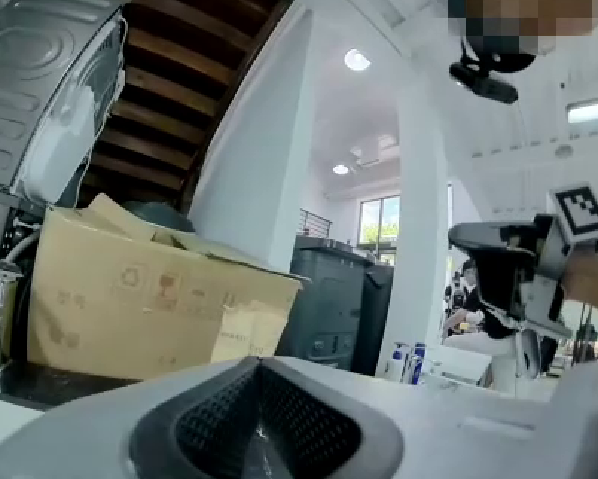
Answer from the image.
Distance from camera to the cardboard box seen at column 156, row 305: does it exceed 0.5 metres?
No
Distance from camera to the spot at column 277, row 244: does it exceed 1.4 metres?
No
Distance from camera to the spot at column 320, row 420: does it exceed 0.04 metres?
Yes
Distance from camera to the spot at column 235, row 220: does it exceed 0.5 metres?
Yes
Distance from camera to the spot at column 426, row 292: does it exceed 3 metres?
No
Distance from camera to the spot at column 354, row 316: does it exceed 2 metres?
No
